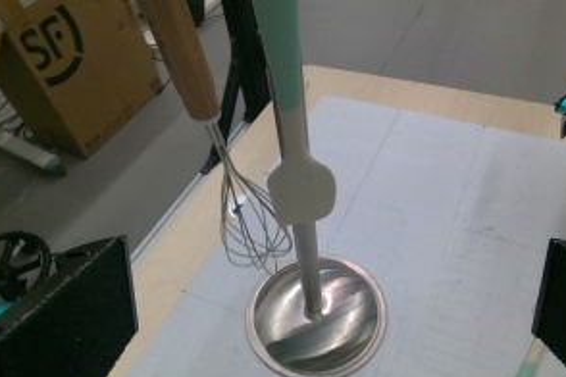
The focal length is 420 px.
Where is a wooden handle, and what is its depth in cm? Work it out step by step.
Position in the image: (178, 33)
Edge pixels: (167, 64), (202, 50)
Apparent span = √((202 − 167)² + (64 − 50)²) = 38 px
Actual span ≈ 1.7 cm
Distance from the camera = focal length × actual span / apparent span = 420 × 1.7 / 38 = 18.8 cm
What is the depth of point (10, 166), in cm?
165.7
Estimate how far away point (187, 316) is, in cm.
45.7
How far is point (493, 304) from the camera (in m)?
0.428
